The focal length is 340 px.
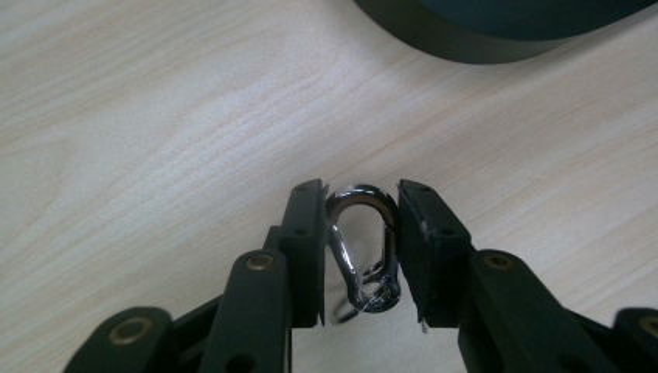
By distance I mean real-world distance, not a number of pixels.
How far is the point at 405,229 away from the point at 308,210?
0.095ft

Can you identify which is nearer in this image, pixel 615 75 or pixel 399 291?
pixel 399 291

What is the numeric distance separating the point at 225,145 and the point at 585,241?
0.548 ft

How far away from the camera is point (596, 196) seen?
15.4 cm

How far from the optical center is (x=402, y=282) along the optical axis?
14.4cm

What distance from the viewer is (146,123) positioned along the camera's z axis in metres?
0.133

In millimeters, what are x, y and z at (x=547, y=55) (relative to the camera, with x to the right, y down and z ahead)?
(96, -58, 147)

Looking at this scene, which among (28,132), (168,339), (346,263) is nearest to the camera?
(168,339)

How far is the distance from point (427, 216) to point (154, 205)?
0.355 feet

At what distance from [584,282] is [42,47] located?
9.83 inches

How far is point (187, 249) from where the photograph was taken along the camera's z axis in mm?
138

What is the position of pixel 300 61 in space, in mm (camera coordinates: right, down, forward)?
(-12, -51, 137)

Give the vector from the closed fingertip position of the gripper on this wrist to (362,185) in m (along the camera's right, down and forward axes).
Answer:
(0.001, -0.008, -0.008)

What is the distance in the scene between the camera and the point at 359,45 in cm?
13.8

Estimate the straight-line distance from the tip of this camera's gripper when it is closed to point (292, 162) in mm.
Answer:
40

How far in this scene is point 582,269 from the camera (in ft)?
0.510

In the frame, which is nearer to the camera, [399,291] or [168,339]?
[168,339]

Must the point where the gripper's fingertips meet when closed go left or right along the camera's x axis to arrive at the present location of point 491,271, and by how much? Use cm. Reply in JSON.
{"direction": "right", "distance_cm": 2.4}

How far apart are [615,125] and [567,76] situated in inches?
1.27

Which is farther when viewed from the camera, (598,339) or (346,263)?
(346,263)

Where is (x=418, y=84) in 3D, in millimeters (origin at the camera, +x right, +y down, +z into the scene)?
(38, -43, 142)

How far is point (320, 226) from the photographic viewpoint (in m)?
0.083

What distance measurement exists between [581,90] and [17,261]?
0.247 metres

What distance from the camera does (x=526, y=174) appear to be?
15.0cm

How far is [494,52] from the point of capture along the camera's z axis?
0.422 feet

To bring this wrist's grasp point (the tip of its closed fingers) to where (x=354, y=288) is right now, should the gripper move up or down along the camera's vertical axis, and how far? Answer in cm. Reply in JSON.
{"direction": "down", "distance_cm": 2.5}

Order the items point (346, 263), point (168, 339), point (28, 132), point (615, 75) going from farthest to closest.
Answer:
point (615, 75)
point (28, 132)
point (346, 263)
point (168, 339)
